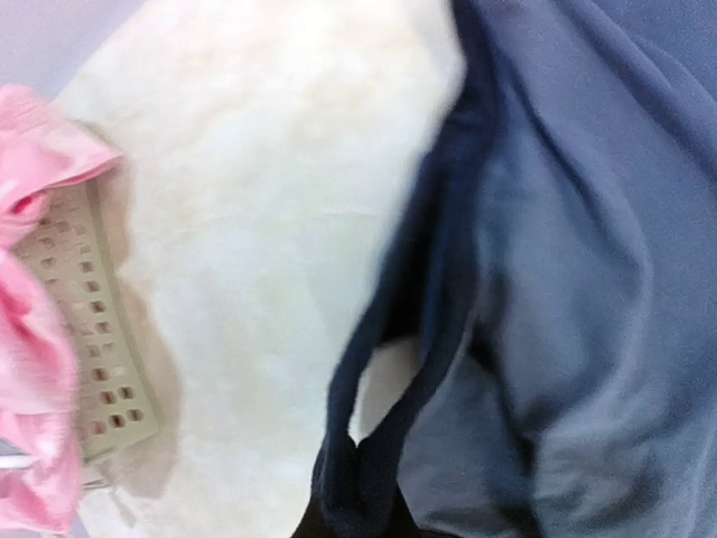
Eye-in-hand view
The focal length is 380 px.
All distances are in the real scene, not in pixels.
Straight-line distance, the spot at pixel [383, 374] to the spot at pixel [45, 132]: 0.25 m.
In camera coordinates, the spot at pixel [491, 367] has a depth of 0.16 m.
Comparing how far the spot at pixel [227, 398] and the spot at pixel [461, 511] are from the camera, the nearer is the spot at pixel [461, 511].
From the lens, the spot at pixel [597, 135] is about 0.15 m away.
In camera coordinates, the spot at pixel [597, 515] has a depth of 0.13 m.
